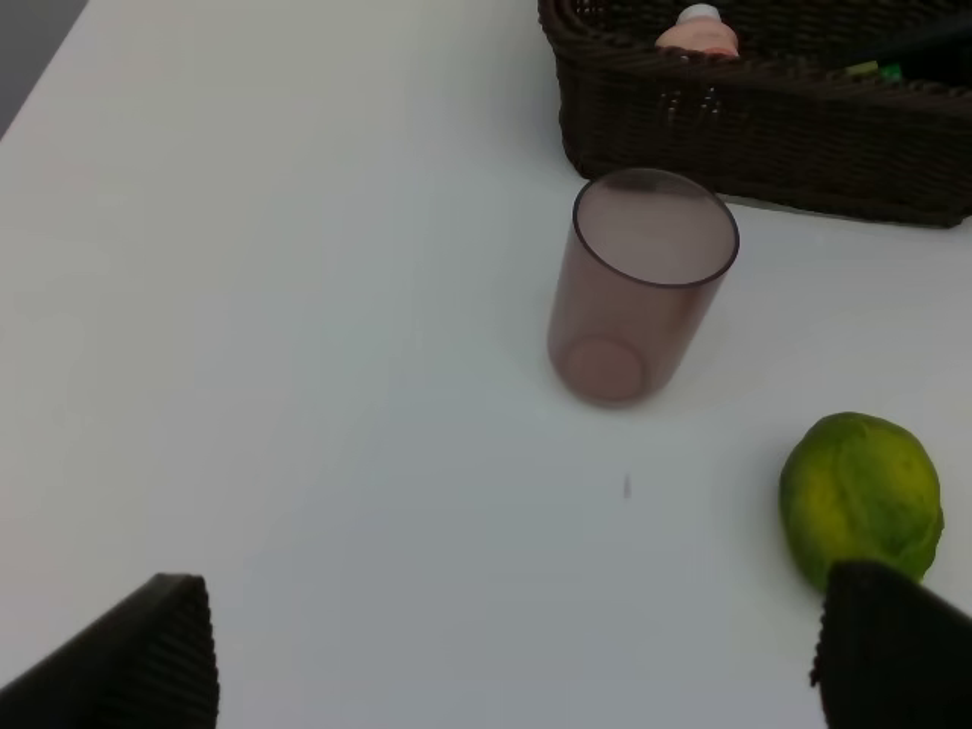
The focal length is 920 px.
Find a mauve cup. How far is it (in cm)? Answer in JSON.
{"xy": [638, 290], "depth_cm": 35.6}
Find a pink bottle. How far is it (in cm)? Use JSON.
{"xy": [699, 31], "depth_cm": 53.4}
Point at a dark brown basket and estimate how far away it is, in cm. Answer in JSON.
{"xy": [760, 123], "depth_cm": 47.4}
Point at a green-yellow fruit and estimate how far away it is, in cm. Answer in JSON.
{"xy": [861, 492], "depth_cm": 36.1}
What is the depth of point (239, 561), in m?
0.372
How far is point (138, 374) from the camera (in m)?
0.419
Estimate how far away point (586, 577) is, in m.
0.383
